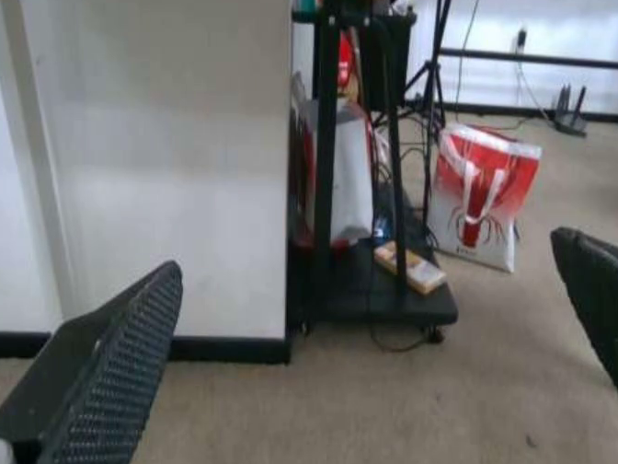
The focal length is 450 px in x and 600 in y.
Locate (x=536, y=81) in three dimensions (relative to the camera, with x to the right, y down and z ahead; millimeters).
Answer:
(1502, -742, 2864)

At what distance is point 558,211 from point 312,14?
1339 mm

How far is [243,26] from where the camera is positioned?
0.785m

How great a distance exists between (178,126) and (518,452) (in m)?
0.800

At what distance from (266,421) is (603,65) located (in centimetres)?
283.1

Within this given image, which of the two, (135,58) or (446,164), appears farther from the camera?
(446,164)

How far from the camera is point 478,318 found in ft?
3.892

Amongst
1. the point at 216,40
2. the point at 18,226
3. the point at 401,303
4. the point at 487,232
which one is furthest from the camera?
the point at 487,232

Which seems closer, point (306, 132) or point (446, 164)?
point (306, 132)

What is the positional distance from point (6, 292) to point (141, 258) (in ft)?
0.959

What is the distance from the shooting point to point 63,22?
0.776m

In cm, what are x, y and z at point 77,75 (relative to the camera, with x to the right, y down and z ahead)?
(-41.2, -21.0, 80.5)

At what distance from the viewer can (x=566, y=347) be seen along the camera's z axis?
110.7cm

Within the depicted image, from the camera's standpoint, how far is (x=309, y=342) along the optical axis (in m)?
1.075

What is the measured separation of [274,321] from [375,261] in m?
0.354

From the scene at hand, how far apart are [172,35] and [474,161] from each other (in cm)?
91.2

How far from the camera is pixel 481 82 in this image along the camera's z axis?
2866 millimetres

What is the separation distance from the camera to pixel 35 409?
74 mm

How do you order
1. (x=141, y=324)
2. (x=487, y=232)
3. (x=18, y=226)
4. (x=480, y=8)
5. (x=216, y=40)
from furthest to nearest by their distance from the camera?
(x=480, y=8) > (x=487, y=232) > (x=18, y=226) > (x=216, y=40) > (x=141, y=324)

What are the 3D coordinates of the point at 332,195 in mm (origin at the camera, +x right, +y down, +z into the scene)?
(59, -66, 1106)

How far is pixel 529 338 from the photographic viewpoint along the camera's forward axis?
1127 mm

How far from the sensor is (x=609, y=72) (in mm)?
2844

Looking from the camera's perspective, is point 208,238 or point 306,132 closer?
point 208,238
